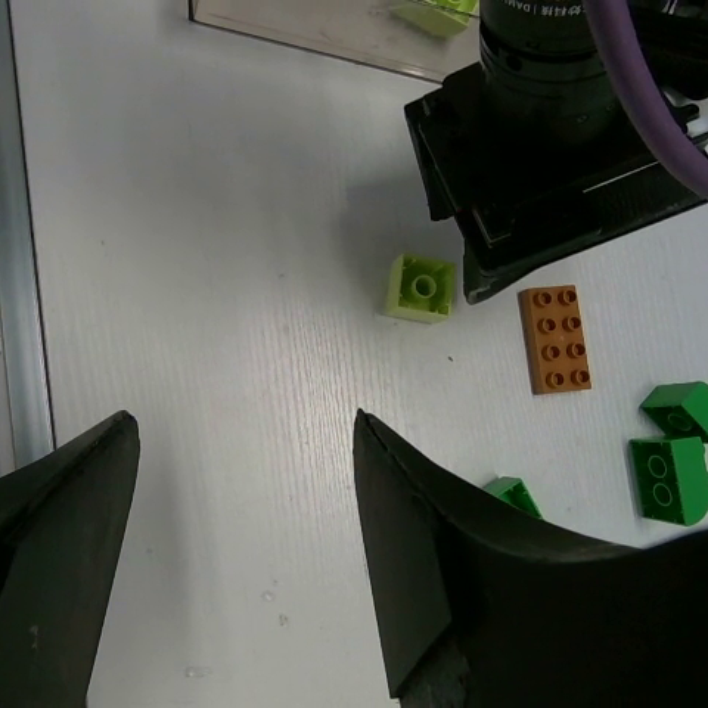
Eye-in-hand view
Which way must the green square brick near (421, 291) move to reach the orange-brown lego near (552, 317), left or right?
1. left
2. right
2
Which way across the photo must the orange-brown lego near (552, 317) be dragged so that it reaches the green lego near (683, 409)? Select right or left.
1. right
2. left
1
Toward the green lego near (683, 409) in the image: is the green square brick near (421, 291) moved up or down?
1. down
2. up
1
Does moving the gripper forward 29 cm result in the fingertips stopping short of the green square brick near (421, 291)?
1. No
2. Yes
1
